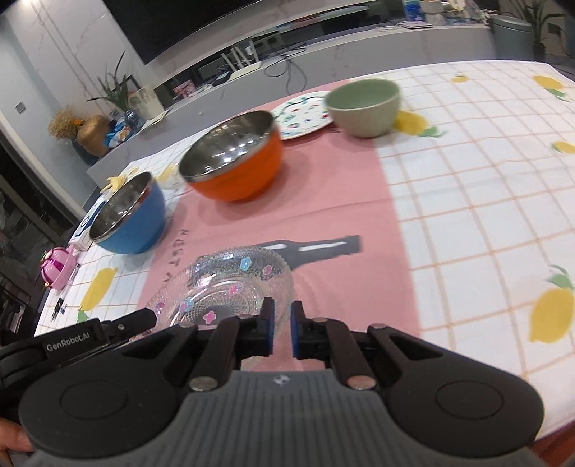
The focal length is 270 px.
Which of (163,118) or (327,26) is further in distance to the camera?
(163,118)

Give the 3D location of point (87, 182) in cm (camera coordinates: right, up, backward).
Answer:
(-186.8, 56.7, -201.4)

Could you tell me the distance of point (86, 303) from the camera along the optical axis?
1.111ft

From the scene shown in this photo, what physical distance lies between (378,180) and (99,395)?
0.264m

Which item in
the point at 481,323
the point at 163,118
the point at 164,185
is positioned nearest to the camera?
the point at 481,323

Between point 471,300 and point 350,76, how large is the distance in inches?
57.08

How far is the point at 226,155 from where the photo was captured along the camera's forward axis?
318 mm

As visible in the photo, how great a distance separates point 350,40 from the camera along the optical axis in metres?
1.092

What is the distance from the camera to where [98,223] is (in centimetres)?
33.0

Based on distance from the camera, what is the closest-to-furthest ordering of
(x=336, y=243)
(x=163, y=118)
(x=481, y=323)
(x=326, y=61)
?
(x=481, y=323)
(x=336, y=243)
(x=326, y=61)
(x=163, y=118)

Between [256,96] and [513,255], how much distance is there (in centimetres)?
152.0

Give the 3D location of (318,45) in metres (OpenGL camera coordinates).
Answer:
(0.192, 1.095, -1.202)

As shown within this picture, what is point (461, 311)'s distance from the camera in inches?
5.98

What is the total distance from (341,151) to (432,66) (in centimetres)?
33.6

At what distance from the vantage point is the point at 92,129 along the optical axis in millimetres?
1592

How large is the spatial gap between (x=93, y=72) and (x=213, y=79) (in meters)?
1.030

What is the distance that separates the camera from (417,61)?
1.081 metres

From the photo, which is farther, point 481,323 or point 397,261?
point 397,261

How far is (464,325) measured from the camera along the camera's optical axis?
145 mm

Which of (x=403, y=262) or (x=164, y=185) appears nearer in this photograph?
(x=403, y=262)

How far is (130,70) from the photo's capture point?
141.5cm

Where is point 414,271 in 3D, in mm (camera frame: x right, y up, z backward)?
(96, -22, -181)

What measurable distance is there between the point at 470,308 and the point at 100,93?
2.417 meters
